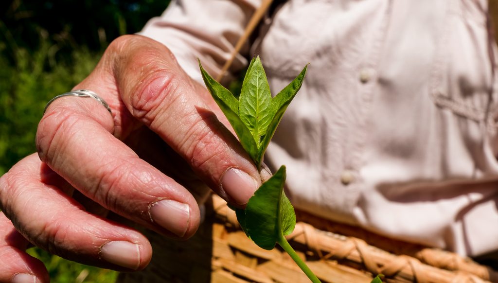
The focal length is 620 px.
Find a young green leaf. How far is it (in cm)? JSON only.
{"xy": [230, 112], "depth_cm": 17.0}
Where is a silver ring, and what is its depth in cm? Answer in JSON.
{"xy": [80, 95], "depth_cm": 23.0}
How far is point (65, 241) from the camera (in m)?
0.193
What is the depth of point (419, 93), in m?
0.310
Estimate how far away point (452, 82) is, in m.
0.307
